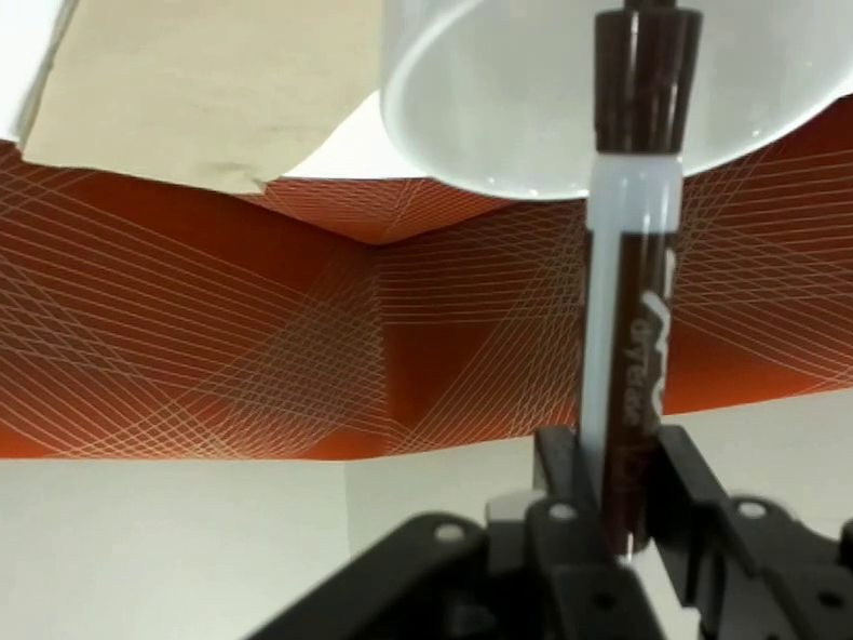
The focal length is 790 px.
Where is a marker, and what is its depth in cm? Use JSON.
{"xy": [647, 34], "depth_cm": 12.7}
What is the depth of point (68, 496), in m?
1.123
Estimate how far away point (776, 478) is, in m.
1.282
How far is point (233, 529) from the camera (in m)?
1.366
